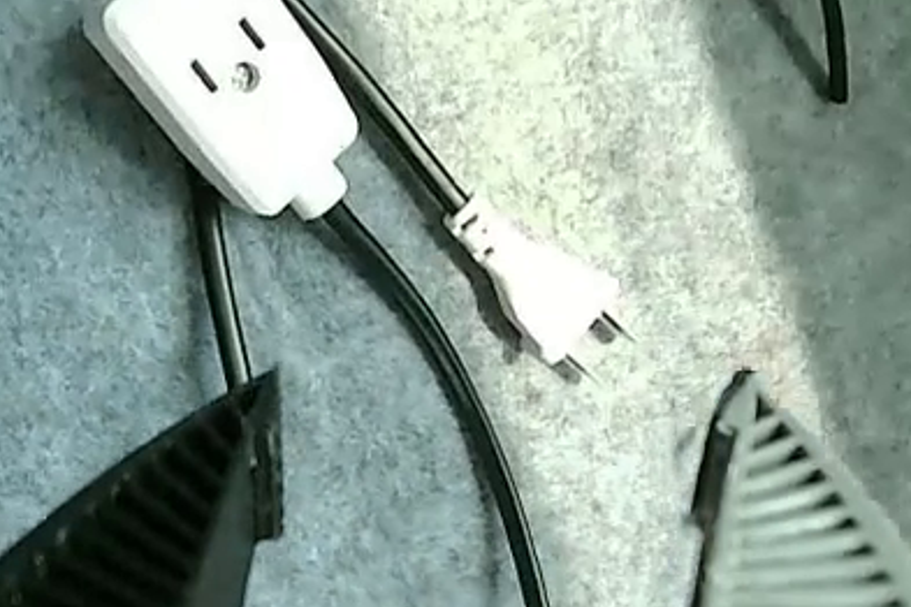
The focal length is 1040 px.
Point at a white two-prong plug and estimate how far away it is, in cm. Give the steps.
Location: (552, 302)
Edge pixels: (451, 215), (589, 329)
Size in the image = √((589 - 451)² + (329 - 215)²) = 179 px
Physical size ≈ 4.0 cm
Depth = focal length · physical size / size in the image = 1040 · 4.0 / 179 = 23.2 cm
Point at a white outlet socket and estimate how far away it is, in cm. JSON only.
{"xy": [226, 70], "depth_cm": 18.8}
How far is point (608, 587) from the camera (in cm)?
25.1
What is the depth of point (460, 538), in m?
0.240
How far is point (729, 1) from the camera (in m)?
0.232
